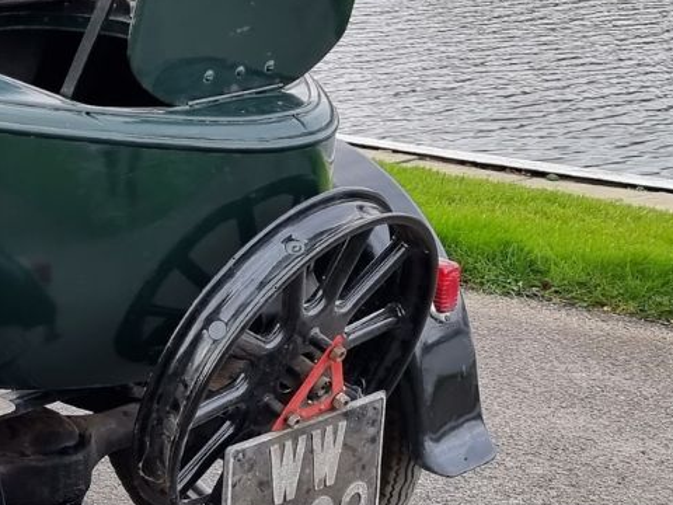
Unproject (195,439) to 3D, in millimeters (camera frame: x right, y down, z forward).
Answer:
(-255, 337, 3036)

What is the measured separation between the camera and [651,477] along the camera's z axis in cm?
442

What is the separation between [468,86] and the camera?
520 inches

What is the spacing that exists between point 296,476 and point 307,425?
9 centimetres

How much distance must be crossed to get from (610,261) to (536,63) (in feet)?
27.6

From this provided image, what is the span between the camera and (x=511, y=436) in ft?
15.2

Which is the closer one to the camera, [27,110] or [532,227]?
[27,110]

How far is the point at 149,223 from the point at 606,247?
3914mm

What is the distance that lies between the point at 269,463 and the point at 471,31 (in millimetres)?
13479

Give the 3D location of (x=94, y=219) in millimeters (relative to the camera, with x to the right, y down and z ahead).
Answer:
(-373, -51, 2583)

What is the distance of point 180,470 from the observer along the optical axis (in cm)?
283

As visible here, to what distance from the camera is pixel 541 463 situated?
4.47m

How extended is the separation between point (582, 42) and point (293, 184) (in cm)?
1295

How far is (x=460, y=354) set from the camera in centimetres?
341

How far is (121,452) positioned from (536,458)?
5.42 feet

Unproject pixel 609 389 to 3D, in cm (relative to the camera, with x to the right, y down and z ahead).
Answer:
(76, 39, 508)

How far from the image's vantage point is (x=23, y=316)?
8.77ft

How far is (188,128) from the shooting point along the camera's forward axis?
263 centimetres

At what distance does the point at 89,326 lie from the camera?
271 centimetres
